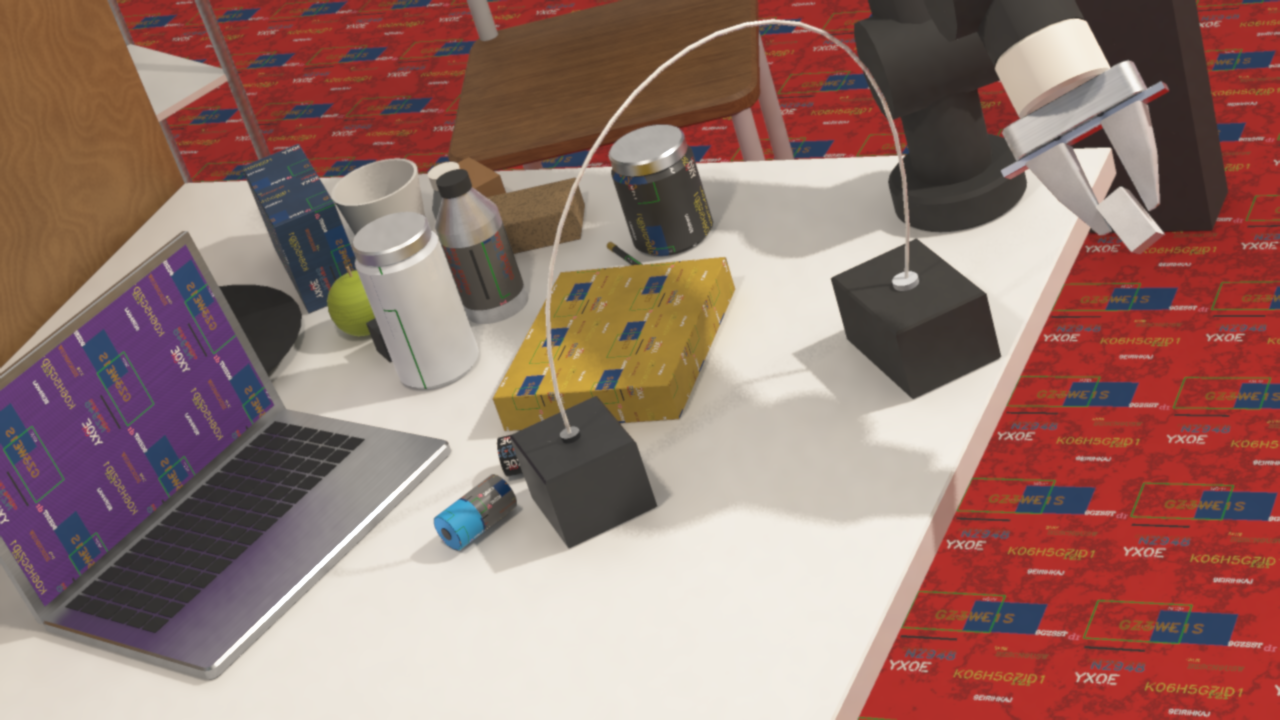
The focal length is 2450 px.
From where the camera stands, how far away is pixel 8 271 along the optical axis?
244.9cm

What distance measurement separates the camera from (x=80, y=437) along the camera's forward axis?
2.02 metres

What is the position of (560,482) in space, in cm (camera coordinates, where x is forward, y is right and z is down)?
(186.7, -6.1, 9.3)

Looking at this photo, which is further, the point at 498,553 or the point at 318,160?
the point at 318,160

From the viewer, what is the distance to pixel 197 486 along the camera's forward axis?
210.5 centimetres

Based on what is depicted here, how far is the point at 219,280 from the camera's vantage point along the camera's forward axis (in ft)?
8.05

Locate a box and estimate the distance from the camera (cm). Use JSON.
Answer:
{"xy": [540, 215], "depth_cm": 230.8}

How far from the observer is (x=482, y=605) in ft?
6.12

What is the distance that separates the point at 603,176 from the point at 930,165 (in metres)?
0.40

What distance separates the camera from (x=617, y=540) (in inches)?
74.37

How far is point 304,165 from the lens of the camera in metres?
2.39

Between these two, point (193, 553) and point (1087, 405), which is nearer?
point (193, 553)

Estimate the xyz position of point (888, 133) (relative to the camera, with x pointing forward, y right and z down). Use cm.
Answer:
(407.2, 41.3, -37.6)

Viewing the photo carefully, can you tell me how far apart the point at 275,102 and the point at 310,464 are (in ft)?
9.55

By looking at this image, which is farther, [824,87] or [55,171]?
[824,87]

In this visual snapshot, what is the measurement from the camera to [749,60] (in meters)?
3.36

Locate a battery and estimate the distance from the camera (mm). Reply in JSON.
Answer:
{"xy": [475, 512], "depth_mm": 1928}

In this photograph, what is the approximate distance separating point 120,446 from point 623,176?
20.03 inches

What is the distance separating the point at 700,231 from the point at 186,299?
0.47 metres
